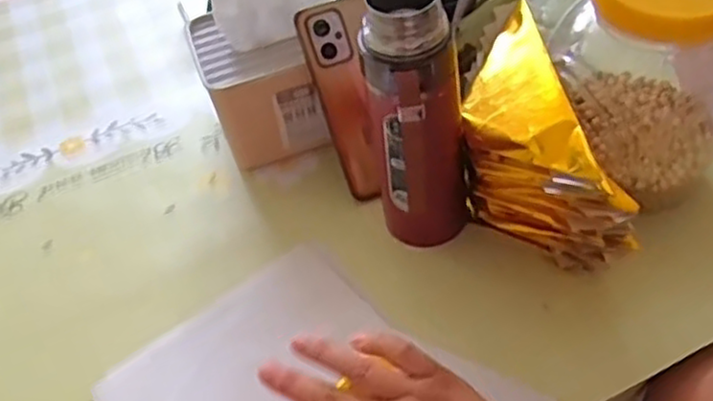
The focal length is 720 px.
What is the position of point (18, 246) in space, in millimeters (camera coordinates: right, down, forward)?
(-292, 39, 648)

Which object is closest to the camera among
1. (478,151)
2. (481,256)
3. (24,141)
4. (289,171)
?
(478,151)

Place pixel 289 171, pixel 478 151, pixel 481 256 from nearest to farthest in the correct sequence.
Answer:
pixel 478 151, pixel 481 256, pixel 289 171

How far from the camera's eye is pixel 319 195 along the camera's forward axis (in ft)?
2.099

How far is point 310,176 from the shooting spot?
0.655 meters

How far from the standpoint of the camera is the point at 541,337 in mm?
530

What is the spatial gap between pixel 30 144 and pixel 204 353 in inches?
13.17

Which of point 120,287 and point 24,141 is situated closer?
point 120,287

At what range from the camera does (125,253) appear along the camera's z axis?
0.630m

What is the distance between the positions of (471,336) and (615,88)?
0.760 feet

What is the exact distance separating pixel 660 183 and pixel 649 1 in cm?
14.6

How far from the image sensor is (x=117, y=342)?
579 millimetres

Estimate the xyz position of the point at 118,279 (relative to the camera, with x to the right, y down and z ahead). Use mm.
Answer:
(-196, 65, 614)

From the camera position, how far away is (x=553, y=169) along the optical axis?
462mm

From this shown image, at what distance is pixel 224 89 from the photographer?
1.961 ft

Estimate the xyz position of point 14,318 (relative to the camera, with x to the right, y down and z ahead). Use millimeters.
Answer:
(-272, 93, 600)

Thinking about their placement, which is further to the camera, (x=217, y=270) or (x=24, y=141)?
(x=24, y=141)

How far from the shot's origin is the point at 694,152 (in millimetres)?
542

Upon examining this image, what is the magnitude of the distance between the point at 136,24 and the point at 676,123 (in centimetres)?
59.4

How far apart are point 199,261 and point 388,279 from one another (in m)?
0.160

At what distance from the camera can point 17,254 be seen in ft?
2.107

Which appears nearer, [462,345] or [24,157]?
[462,345]
